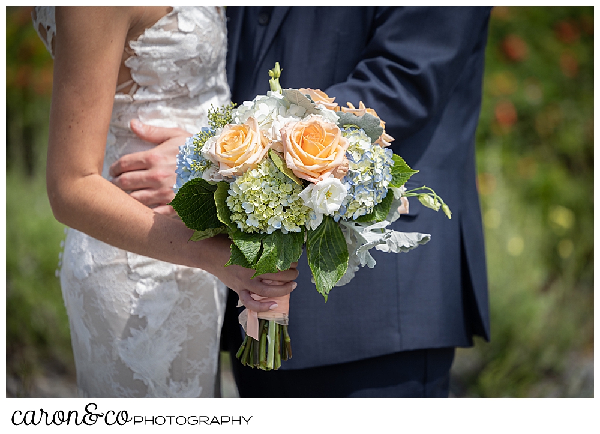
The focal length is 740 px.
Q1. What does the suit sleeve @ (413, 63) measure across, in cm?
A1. approximately 16.2cm

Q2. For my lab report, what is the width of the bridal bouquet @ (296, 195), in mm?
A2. approximately 357mm

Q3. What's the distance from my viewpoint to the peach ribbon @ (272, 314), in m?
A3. approximately 1.047m

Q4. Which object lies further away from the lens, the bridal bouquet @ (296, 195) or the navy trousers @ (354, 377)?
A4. the navy trousers

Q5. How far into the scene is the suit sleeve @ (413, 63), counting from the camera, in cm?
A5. approximately 109.2cm

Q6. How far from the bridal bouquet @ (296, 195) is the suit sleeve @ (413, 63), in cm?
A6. approximately 30.8cm

